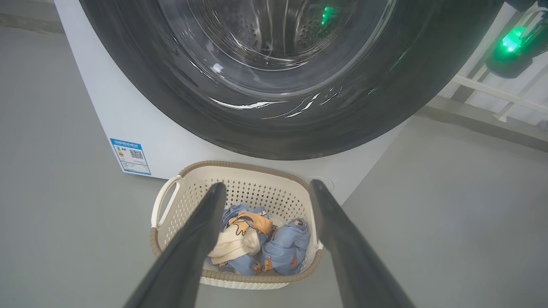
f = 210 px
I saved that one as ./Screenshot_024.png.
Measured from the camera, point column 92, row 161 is 0.526 m away.
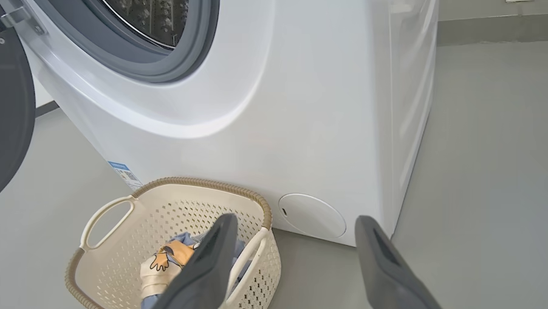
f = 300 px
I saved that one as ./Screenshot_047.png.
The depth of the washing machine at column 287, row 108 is 0.314 m.
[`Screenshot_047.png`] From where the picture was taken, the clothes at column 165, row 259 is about 0.399 m away.
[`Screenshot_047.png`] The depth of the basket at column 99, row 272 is 0.449 m.
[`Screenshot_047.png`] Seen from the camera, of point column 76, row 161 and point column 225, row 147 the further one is point column 76, row 161.
